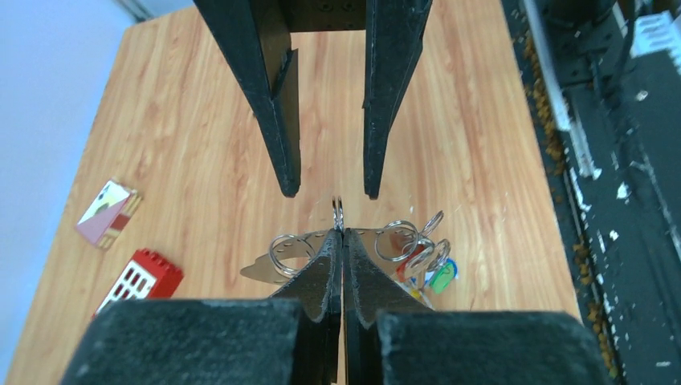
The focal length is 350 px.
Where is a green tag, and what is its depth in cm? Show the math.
Pixel: (443, 277)
Opposite edges: (432, 289), (455, 263)
Size in pixels = √((455 - 432)² + (289 - 263)²) = 35 px
Physical size ≈ 3.4 cm
Distance from the camera = focal length × physical size / size in pixels = 350 × 3.4 / 35 = 34.0 cm
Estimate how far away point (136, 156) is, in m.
0.56
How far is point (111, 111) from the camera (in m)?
0.63
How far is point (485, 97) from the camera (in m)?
0.40
